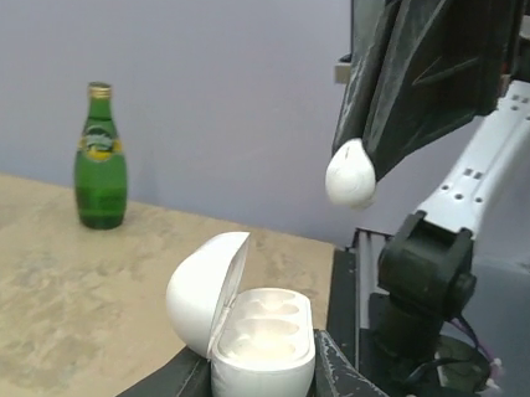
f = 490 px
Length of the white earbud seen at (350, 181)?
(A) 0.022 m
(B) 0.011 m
(A) 0.022 m
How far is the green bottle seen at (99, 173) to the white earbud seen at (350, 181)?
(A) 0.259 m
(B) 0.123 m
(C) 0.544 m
(C) 0.544 m
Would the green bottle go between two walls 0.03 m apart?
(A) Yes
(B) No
(B) No
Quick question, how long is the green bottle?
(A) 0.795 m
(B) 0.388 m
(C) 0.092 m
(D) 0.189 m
(D) 0.189 m
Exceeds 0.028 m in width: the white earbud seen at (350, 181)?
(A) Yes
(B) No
(B) No
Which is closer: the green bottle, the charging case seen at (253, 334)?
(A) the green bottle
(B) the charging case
(B) the charging case
